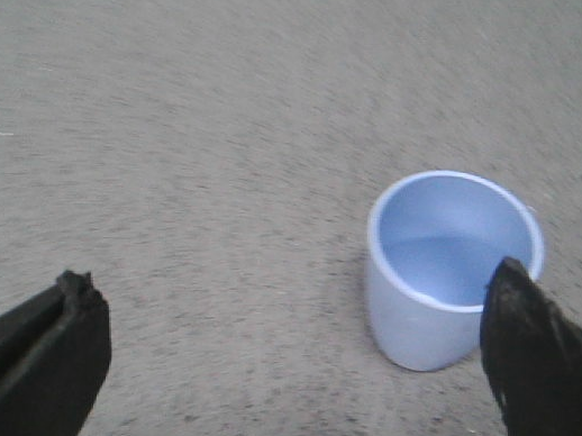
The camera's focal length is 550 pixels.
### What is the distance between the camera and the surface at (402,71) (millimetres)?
It's about 485 millimetres away.

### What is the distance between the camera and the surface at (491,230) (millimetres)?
It's about 281 millimetres away.

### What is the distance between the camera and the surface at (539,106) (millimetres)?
It's about 454 millimetres away.

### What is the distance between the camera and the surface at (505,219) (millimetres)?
It's about 270 millimetres away.

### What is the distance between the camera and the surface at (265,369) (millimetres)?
It's about 329 millimetres away.

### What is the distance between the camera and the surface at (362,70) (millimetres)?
It's about 487 millimetres away.

